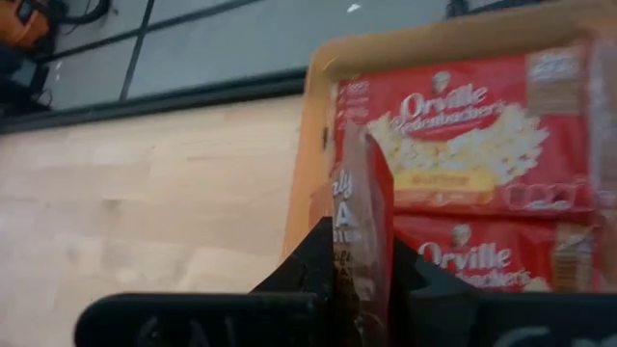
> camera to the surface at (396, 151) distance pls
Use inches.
8.0
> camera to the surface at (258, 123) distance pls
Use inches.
12.9
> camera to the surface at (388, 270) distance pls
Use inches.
2.6
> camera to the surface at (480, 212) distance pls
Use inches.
7.0
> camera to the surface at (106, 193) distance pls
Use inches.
15.7
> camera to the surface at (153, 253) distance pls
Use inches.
13.3
